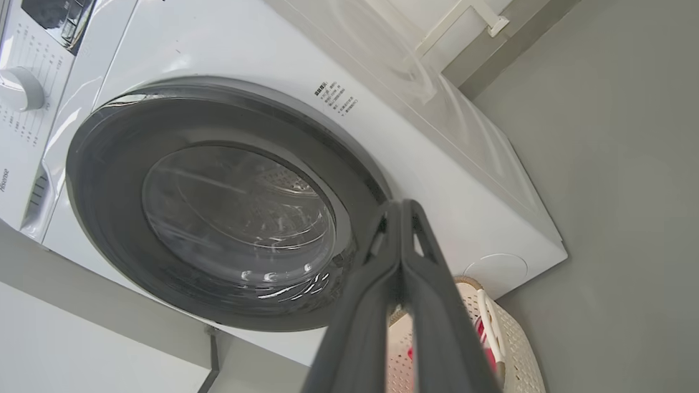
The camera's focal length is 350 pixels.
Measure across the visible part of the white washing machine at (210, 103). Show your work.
Physical size ≈ 83.5 cm
Edges: (9, 14), (562, 259)
Size in pixels = sqrt((562 - 9)^2 + (259 - 14)^2) = 605 px
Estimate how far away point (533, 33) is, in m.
1.15
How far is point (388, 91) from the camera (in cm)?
47.7
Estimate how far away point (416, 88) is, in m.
0.59
